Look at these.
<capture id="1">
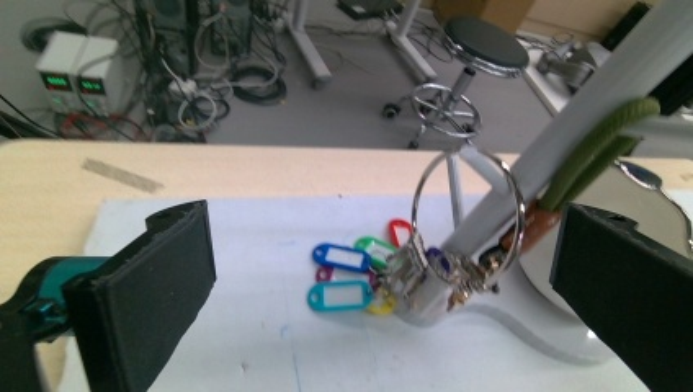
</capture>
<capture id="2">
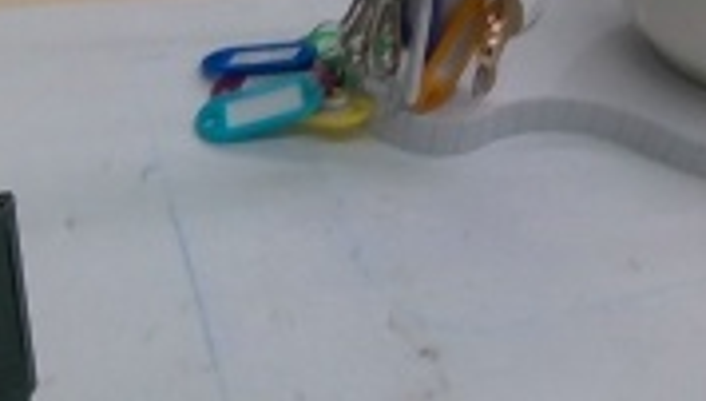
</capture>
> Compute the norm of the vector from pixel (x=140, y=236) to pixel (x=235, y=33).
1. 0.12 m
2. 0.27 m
1. 0.12 m
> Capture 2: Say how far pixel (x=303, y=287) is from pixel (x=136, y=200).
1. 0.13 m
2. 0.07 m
2. 0.07 m
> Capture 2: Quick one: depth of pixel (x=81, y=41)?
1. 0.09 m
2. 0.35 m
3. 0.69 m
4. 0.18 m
2. 0.35 m
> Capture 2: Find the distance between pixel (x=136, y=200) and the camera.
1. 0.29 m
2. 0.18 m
1. 0.29 m
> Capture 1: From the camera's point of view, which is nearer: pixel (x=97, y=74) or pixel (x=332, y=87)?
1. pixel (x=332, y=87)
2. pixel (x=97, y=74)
2. pixel (x=97, y=74)
